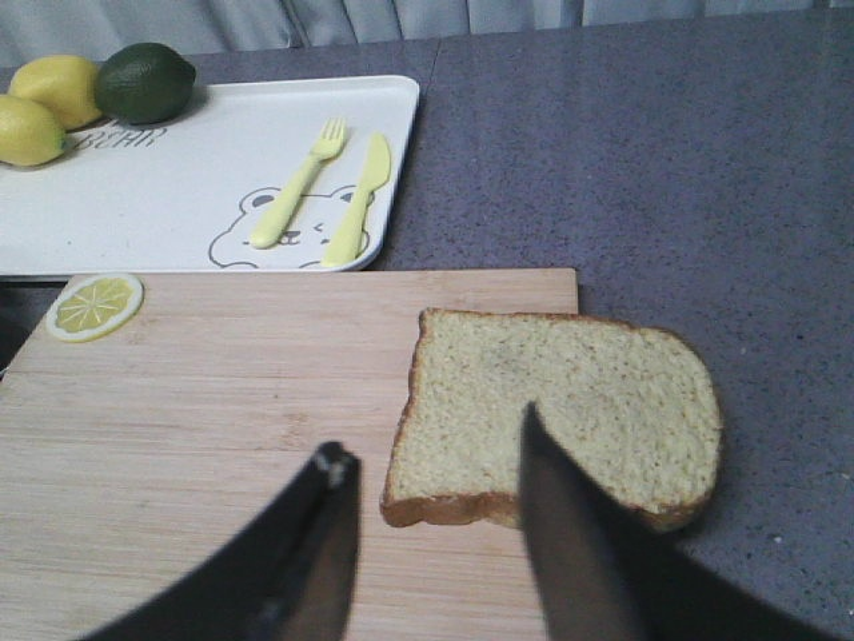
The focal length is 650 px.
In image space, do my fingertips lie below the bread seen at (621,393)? Yes.
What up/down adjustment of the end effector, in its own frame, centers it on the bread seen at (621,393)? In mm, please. Move the gripper 71 mm down.
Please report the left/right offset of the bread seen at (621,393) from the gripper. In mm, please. 88 mm to the right, roughly.
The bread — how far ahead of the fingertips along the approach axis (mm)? About 165 mm, forward only.
